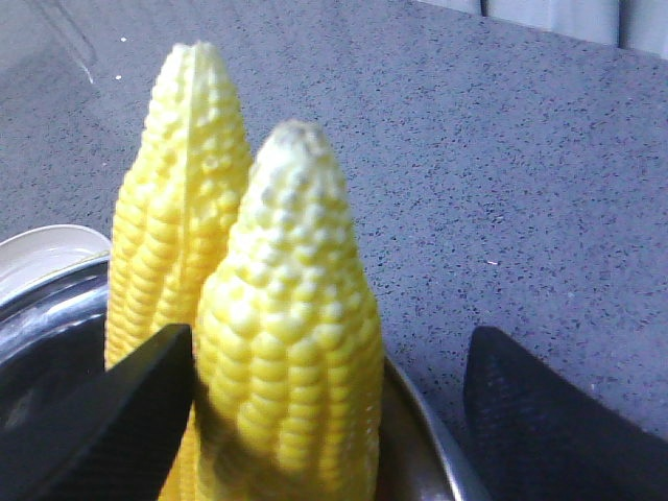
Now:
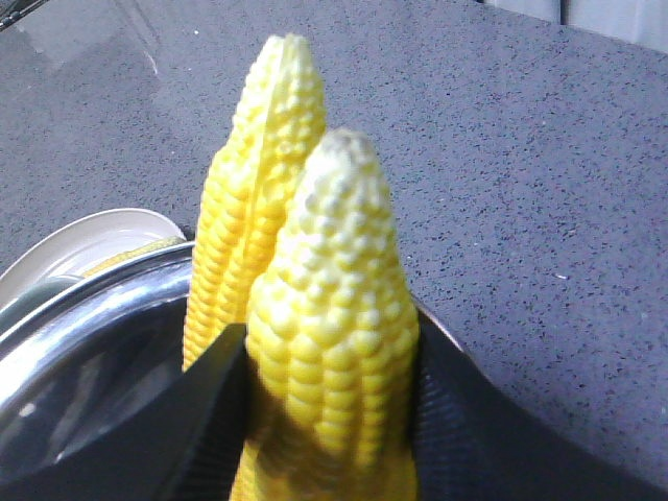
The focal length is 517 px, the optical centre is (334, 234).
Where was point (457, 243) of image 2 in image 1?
[393, 237]
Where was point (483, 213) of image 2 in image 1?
[417, 205]
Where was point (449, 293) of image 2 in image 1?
[387, 288]
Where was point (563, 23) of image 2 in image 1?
[483, 14]
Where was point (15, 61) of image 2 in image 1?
out of view
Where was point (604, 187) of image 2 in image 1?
[528, 172]
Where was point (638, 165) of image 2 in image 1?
[558, 149]
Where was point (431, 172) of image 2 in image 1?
[366, 168]
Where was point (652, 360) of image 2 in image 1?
[580, 338]
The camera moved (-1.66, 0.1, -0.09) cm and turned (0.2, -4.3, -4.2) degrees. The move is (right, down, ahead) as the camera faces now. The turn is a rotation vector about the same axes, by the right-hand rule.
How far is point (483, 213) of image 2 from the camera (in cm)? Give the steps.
Same point in image 1: (417, 205)
Lens distortion: small
Corrected for the turn = (417, 205) rotated by (-0.2, 4.3, 4.2) degrees = (459, 214)
Parallax in x = 459 - 483 = -24 px
Pixels from centre = 459 - 334 = 125 px
Depth = (focal length * move right - pixels from centre * move ahead) / parallax = (517 * (-1.66) - 125 * (-0.09)) / (-24) = (-858.22 - (-11.25)) / (-24) = -846.97 / (-24) = 35.3 cm
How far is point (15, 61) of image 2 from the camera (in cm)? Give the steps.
Same point in image 1: out of view, so can't triangulate
Estimated depth ≈ 80.7 cm
